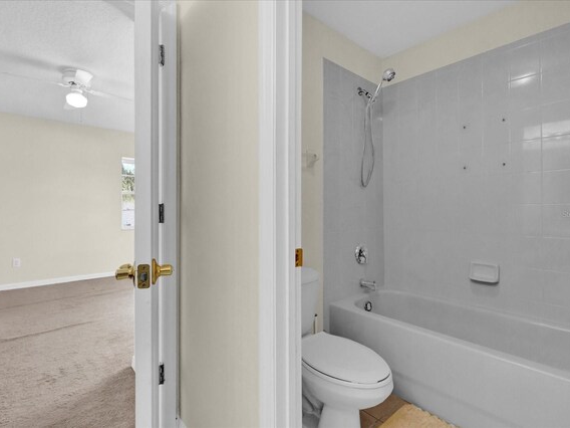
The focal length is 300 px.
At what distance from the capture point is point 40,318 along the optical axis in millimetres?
3033

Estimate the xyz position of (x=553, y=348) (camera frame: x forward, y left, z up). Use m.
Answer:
(1.82, -1.57, -0.78)

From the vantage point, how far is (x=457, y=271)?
226 cm

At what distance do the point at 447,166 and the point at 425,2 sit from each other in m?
1.10

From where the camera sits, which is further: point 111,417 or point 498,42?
point 498,42

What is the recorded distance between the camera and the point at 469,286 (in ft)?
7.23

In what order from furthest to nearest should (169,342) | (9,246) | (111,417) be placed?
(9,246), (111,417), (169,342)

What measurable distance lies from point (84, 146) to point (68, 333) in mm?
3099

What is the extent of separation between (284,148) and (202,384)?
980 mm

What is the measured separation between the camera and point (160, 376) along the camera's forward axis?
1249mm

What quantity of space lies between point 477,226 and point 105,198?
16.6 feet

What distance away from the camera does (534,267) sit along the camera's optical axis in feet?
6.38

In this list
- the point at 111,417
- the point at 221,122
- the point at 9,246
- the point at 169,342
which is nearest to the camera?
the point at 221,122

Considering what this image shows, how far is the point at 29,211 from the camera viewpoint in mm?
4195

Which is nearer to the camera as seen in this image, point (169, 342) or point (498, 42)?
point (169, 342)

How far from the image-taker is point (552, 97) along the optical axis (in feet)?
6.10

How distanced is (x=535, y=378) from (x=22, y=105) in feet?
17.7

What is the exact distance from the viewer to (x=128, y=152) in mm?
5085

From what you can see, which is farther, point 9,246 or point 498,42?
point 9,246

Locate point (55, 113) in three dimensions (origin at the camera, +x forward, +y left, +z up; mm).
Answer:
(4052, 3098, 1363)

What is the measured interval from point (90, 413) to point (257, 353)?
142 centimetres

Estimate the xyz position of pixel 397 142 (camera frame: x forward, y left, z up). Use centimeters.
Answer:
(257, -94, 60)

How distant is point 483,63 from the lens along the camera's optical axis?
2.13 metres
